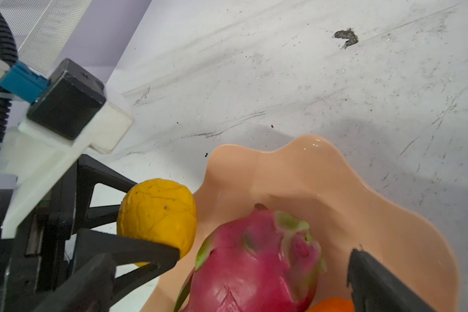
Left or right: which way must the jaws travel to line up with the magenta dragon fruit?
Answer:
Right
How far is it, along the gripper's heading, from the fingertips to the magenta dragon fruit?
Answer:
0.045 m
